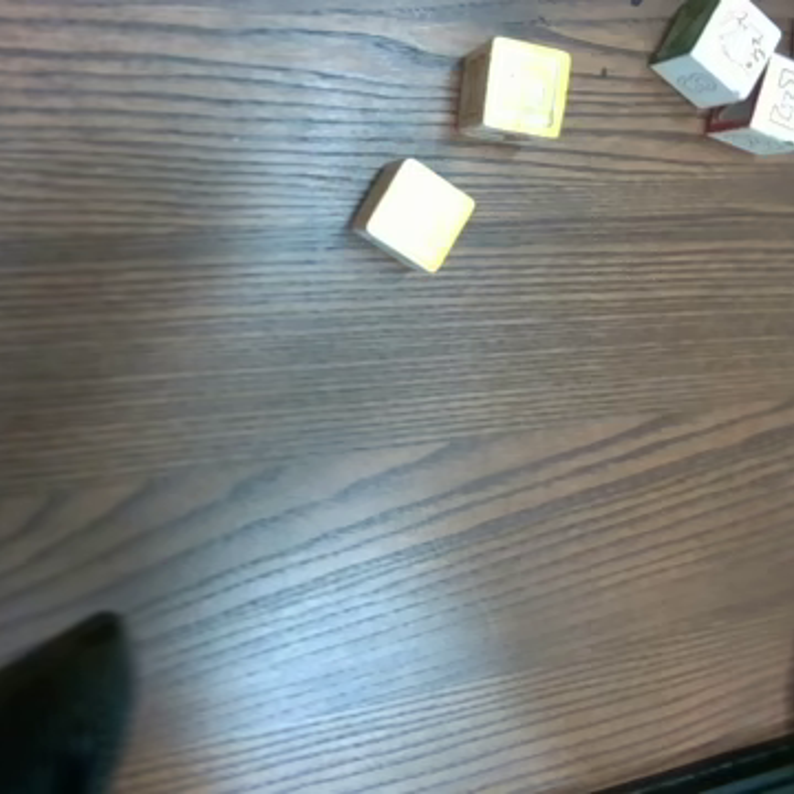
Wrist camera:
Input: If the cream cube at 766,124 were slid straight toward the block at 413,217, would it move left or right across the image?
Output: left
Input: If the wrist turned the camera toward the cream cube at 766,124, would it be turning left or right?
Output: right
